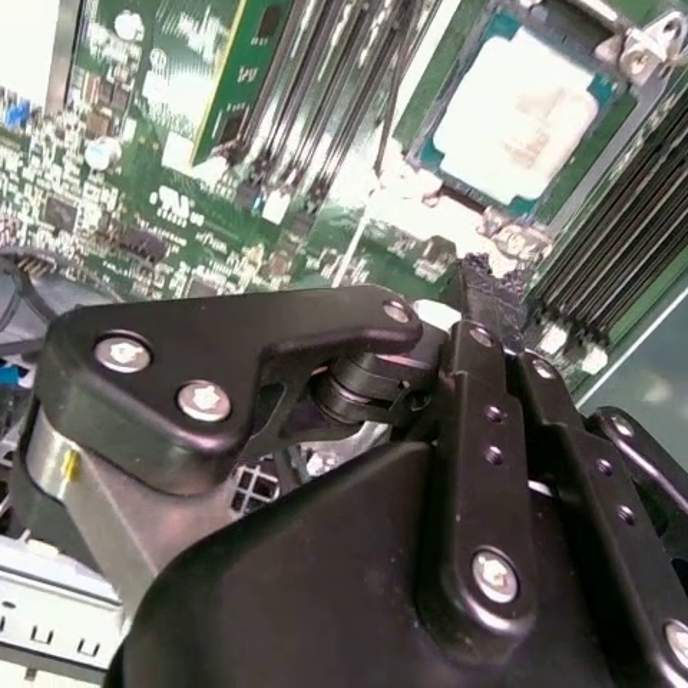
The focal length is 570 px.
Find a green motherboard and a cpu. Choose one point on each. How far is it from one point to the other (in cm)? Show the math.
Green motherboard: pixel (161, 187), depth ≈ 20.8 cm
Cpu: pixel (525, 108), depth ≈ 18.1 cm
Difference in the image plane ≈ 13.1 cm
Depth difference = 20.8 - 18.1 = 2.7 cm
Straight-line distance = √(difference in the image plane² + depth difference²) = √(13.1² + 2.7²) = 13.4 cm
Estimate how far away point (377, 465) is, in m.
0.08
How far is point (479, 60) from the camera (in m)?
0.17
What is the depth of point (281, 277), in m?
0.23
